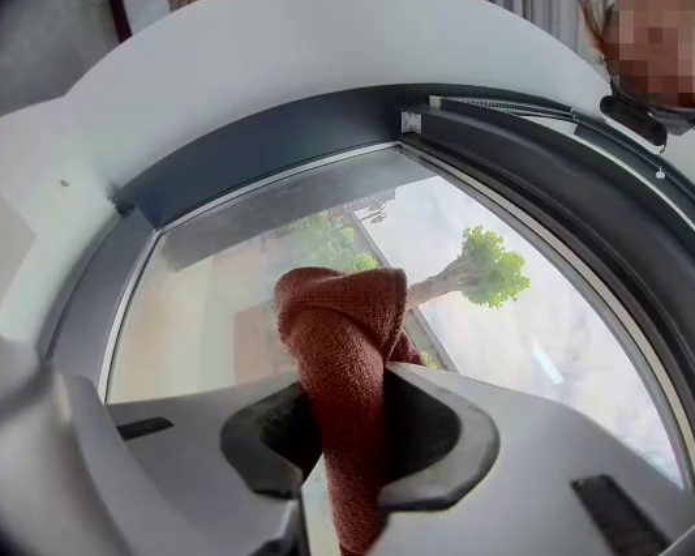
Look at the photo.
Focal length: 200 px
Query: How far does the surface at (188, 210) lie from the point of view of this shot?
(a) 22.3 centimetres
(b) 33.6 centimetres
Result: (b) 33.6 centimetres
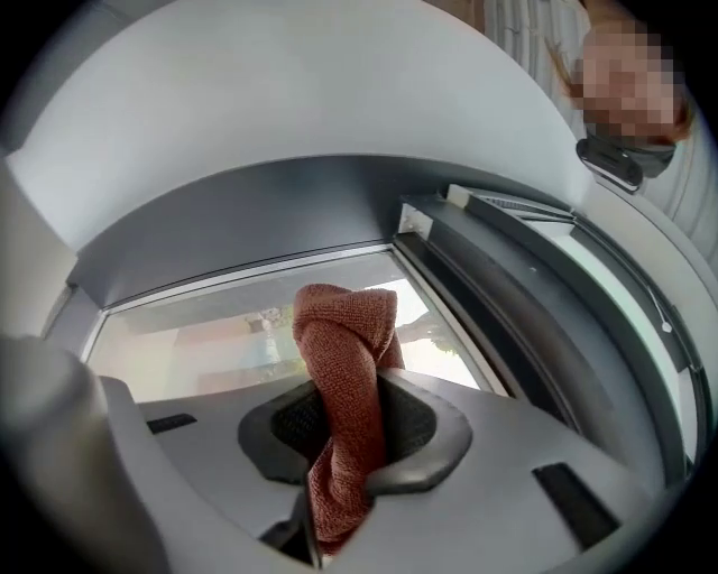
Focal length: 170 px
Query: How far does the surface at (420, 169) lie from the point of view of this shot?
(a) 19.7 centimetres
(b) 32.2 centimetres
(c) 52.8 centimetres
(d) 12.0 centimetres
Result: (a) 19.7 centimetres
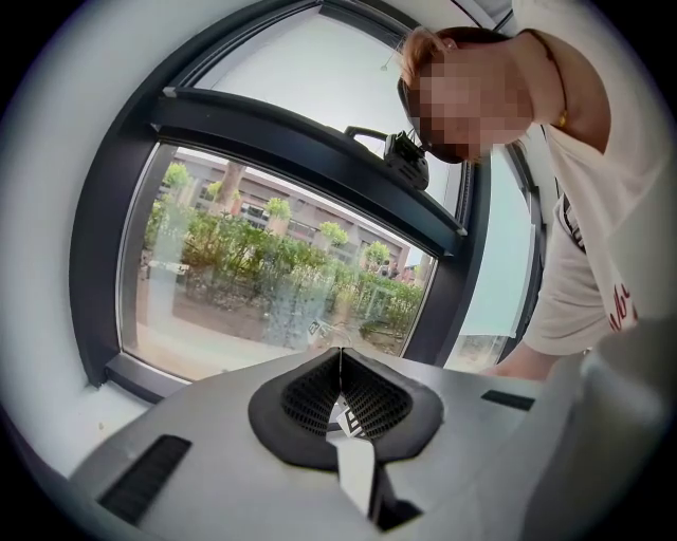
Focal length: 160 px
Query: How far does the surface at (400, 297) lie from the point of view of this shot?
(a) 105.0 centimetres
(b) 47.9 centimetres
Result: (b) 47.9 centimetres
